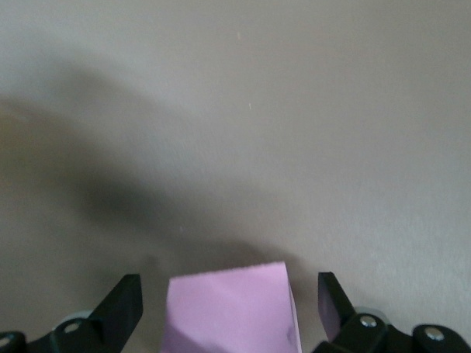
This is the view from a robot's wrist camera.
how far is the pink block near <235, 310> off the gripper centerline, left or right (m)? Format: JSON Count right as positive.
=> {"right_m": 0.004}
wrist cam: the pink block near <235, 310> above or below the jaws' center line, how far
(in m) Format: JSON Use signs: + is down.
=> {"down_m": 0.003}
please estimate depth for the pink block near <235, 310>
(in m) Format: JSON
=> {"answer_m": 0.138}
